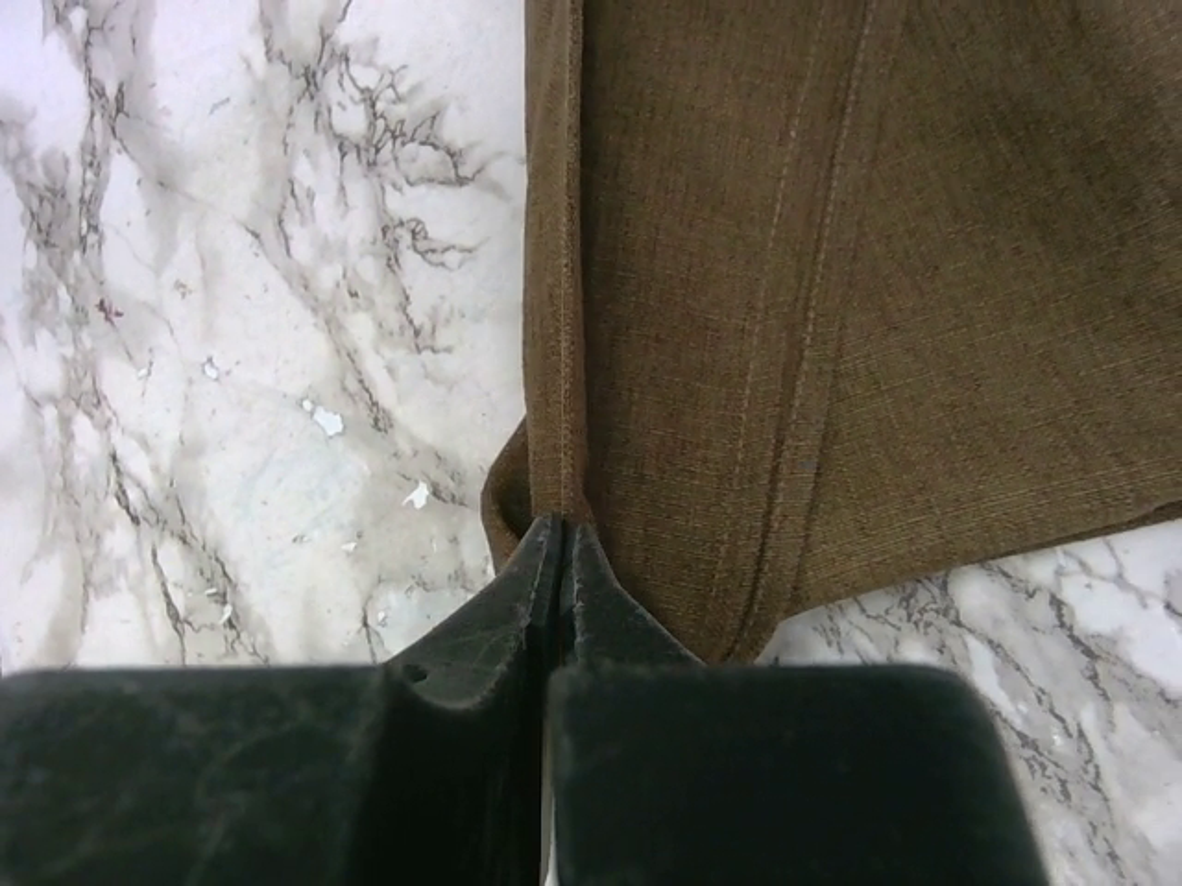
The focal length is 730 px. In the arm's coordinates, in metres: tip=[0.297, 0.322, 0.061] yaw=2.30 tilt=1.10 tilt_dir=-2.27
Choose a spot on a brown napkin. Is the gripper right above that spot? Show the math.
Brown napkin: at (856, 244)
Going straight down, the gripper lands at: (620, 555)
Error right in the picture ~ 0.064 m
Error up in the picture ~ 0.074 m
Picture right, in the arm's axes = (cos(yaw), sin(yaw)) = (cos(2.30), sin(2.30)) = (-0.666, 0.746)
Picture up, in the arm's axes = (-sin(yaw), cos(yaw)) = (-0.746, -0.666)
Move = error right * picture right + error up * picture up = 0.064 * (-0.666, 0.746) + 0.074 * (-0.746, -0.666) = (-0.098, -0.002) m
Goal = tip + move = (0.297, 0.322) + (-0.098, -0.002) = (0.199, 0.320) m
Length of the move = sqrt((-0.098)**2 + (-0.002)**2) = 0.098 m
Lined up (within 0.02 m)? 0.098 >= 0.02, so no
